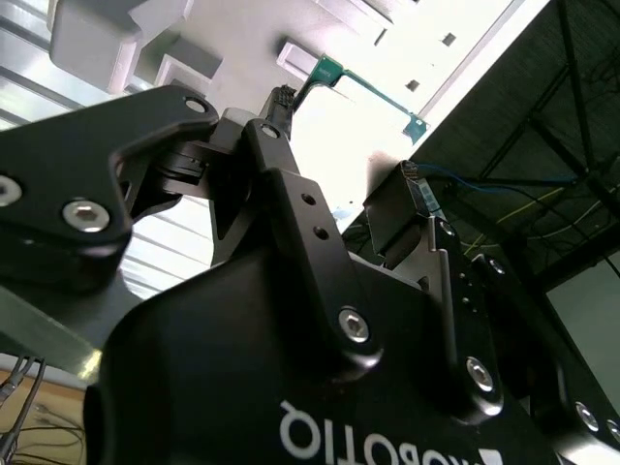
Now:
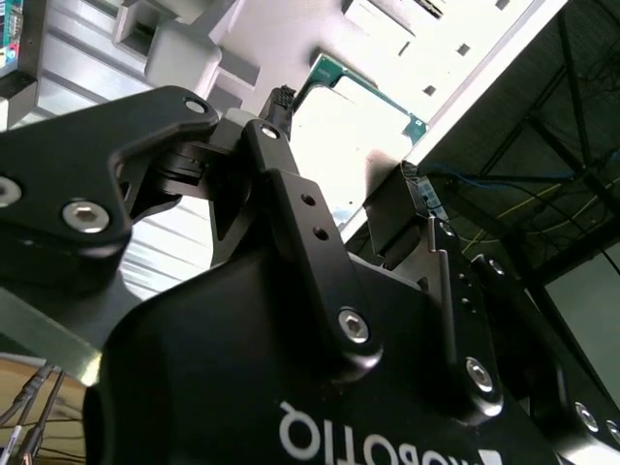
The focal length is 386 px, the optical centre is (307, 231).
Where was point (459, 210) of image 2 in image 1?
[458, 214]
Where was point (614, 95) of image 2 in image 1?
[619, 96]
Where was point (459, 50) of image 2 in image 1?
[444, 41]
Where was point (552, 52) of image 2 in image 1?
[554, 51]
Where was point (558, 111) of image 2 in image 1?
[560, 113]
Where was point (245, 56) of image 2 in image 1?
[205, 46]
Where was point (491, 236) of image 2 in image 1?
[491, 241]
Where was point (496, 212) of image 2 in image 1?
[496, 216]
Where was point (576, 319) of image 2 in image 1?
[578, 327]
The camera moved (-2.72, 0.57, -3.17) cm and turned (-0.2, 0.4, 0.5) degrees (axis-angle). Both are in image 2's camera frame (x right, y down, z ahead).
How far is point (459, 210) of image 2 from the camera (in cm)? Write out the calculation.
Match in image 1: (458, 214)
Lens distortion: small
Corrected for the turn = (458, 214) rotated by (0.2, -0.4, -0.5) degrees = (455, 211)
Parallax in x = 455 − 459 = -4 px, too small to triangulate
Depth ≈ 145.1 cm
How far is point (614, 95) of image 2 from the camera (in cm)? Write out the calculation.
Match in image 1: (619, 96)
Lens distortion: small
Corrected for the turn = (619, 96) rotated by (0.2, -0.4, -0.5) degrees = (614, 93)
Parallax in y = 93 − 95 = -2 px, too small to triangulate
Depth ≈ 115.7 cm
